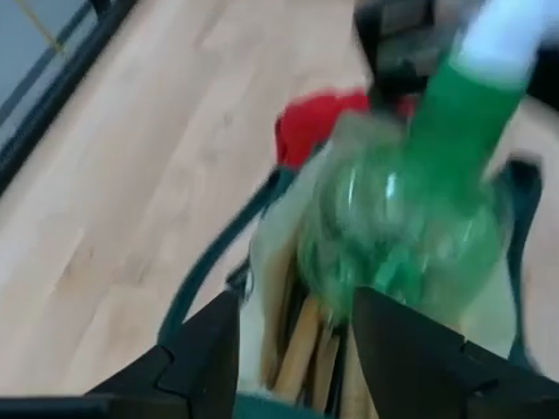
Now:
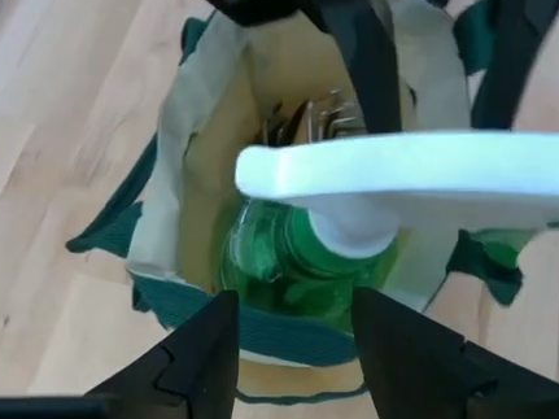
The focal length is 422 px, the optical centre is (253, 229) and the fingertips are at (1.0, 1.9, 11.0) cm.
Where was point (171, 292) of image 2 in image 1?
[260, 406]
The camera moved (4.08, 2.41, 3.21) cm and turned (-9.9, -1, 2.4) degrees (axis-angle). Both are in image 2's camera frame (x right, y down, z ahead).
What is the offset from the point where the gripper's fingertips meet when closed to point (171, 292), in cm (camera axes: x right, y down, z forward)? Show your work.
Match in image 1: (260, 406)
Lens distortion: small
Corrected for the turn = (260, 406) rotated by (9.9, 1, -2.4) degrees = (272, 325)
Parallax in x = 272 - 171 = 101 px
Pixels from centre = 272 - 253 = 19 px
Depth = (focal length · move right - pixels from centre · move ahead) / parallax = (422 · 4.08 - 19 · 3.21) / 101 = (1721.76 - 60.99) / 101 = 1660.77 / 101 = 16.4 cm
Right of the camera = (x - centre x) · depth / focal length = (171 - 253) · 16.4 / 422 = -3.2 cm
Down from the camera = (y - centre y) · depth / focal length = (292 - 229) · 16.4 / 422 = 2.4 cm
Offset = (right, down, depth) - fingertips = (-3.2, 2.4, 16.4) - (1.0, 1.9, 11.0) = (-4.2, 0.5, 5.4) cm
Between the fingers? no
